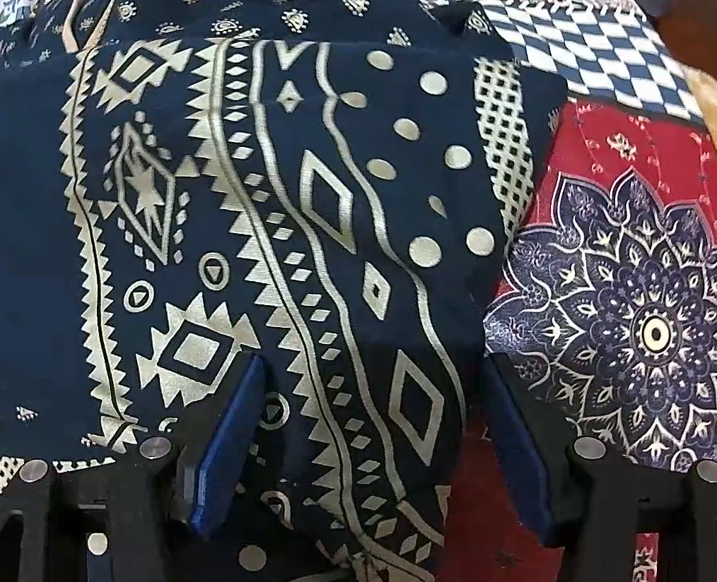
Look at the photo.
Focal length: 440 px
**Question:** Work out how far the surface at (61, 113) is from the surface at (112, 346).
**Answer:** 10 centimetres

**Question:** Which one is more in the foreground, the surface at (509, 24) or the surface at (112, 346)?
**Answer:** The surface at (112, 346)

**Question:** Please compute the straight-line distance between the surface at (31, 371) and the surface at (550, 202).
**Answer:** 19 centimetres

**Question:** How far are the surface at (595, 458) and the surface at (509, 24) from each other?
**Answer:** 20 centimetres

